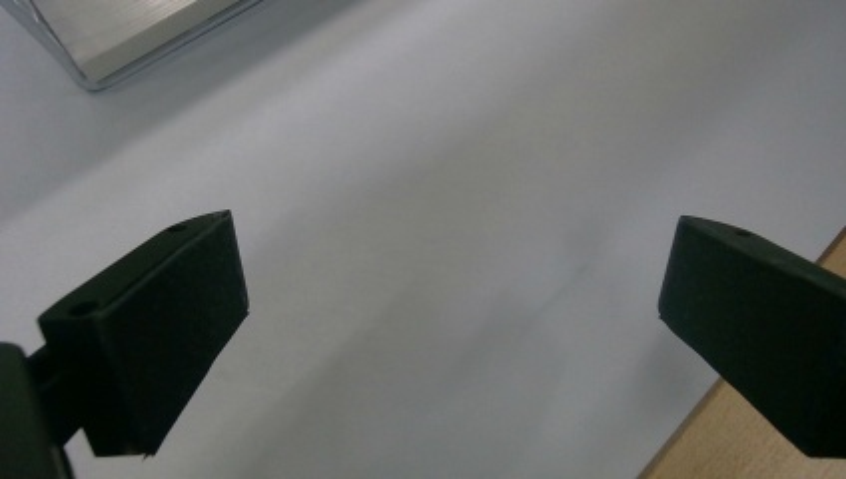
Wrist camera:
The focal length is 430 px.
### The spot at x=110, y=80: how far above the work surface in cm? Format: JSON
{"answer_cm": 0.0}

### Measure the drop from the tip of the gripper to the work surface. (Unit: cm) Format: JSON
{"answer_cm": 2.7}

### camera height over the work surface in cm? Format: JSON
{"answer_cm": 12.6}

